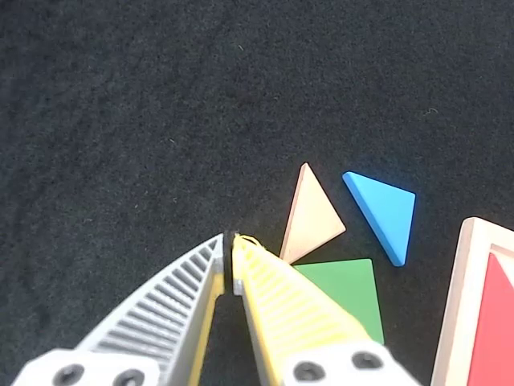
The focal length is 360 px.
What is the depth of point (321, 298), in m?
0.10
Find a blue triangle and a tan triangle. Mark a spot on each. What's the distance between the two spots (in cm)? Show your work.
Blue triangle: pixel (386, 205), depth ≈ 16.5 cm
Tan triangle: pixel (315, 223), depth ≈ 15.7 cm
Offset across the image ≈ 3.4 cm
Depth offset = 16.5 - 15.7 = 0.8 cm
Distance = √(offset across the image² + depth offset²) = √(3.4² + 0.8²) = 3.5 cm
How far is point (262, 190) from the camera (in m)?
0.17
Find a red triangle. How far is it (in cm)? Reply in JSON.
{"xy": [493, 350], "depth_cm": 15.8}
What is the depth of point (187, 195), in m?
0.16
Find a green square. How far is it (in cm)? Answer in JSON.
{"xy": [347, 281], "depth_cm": 15.3}
